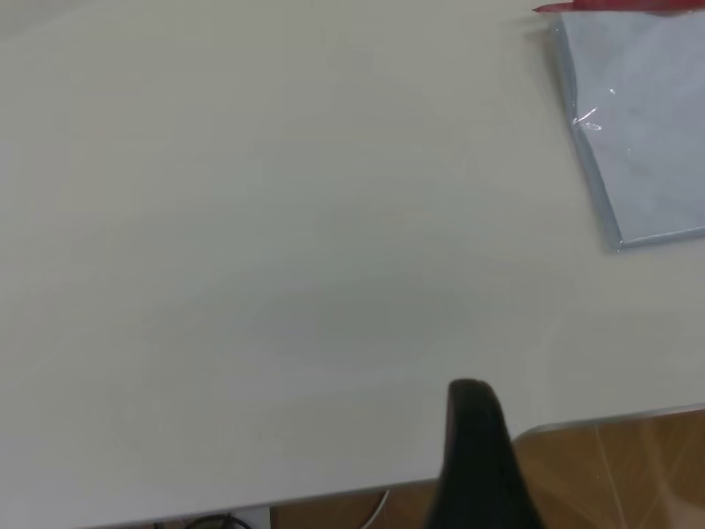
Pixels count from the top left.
Estimate the camera's range to the bag. Answer in a sentence. -> Measured from the camera, the bag is 55.4 cm away.
what is distance of the surface at (640, 22) to the camera
Answer in a sentence. -> Along the camera's viewing axis, the surface at (640, 22) is 59.0 cm out.
